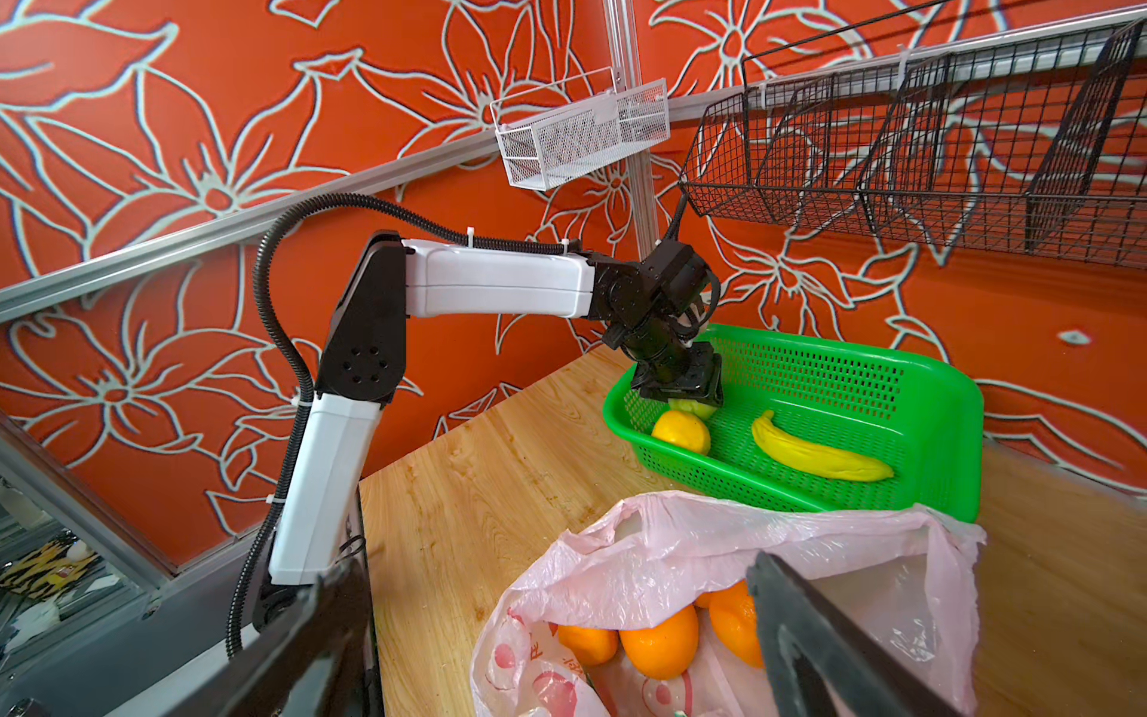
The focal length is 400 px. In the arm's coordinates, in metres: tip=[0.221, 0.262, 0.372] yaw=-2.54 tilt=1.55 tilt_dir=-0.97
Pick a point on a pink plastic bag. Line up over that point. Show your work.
Pink plastic bag: at (671, 546)
Going straight down, the gripper lands: below the image
Gap right in the image ~ 0.043 m
Gap up in the image ~ 0.150 m
Image right, in the arm's axes = (cos(yaw), sin(yaw)) = (cos(-2.54), sin(-2.54)) = (-0.824, -0.566)
Image up, in the arm's axes = (-sin(yaw), cos(yaw)) = (0.566, -0.824)
Move = gap right * image right + gap up * image up = 0.043 * (-0.824, -0.566) + 0.150 * (0.566, -0.824) = (0.049, -0.148) m
New position = tip + move = (0.221, 0.262) + (0.049, -0.148) = (0.270, 0.114) m
Length of the move = sqrt(0.049**2 + (-0.148)**2) = 0.156 m
Already lined up (within 0.02 m)? 0.156 >= 0.02, so no
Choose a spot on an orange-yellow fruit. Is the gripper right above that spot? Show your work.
Orange-yellow fruit: at (659, 648)
Going straight down, the gripper lands: below the image
Gap right in the image ~ 0.017 m
Gap up in the image ~ 0.128 m
Image right, in the arm's axes = (cos(yaw), sin(yaw)) = (cos(-2.54), sin(-2.54)) = (-0.824, -0.566)
Image up, in the arm's axes = (-sin(yaw), cos(yaw)) = (0.566, -0.824)
Move = gap right * image right + gap up * image up = 0.017 * (-0.824, -0.566) + 0.128 * (0.566, -0.824) = (0.058, -0.115) m
New position = tip + move = (0.221, 0.262) + (0.058, -0.115) = (0.279, 0.147) m
Length of the move = sqrt(0.058**2 + (-0.115)**2) = 0.129 m
Lined up (within 0.02 m)? 0.129 >= 0.02, so no
